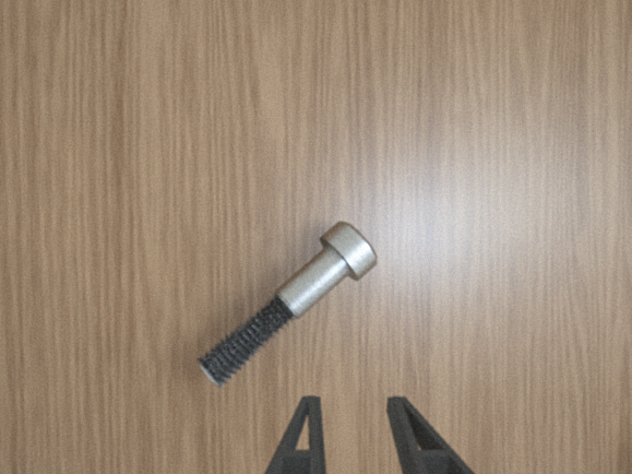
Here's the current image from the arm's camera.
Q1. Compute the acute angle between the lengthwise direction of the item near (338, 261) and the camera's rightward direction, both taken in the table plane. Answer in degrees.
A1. Approx. 39°

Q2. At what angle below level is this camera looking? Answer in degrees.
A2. Approx. 75°

